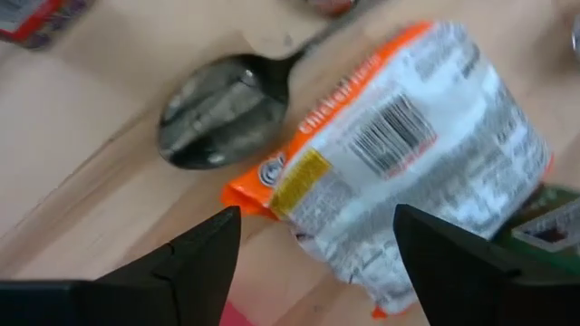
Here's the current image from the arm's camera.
Operator: What is the remaining forward travel for the fingers to reach the orange-and-white noodle packet at x=408, y=154?
Robot: About 19 mm.
Operator: In the gripper's own frame, what's the up/down move from the current aim to the orange-and-white noodle packet at x=408, y=154?
Robot: 18 mm up.
Operator: On which side, left or right, of the fingers is the orange-and-white noodle packet at x=408, y=154?
Robot: Right.
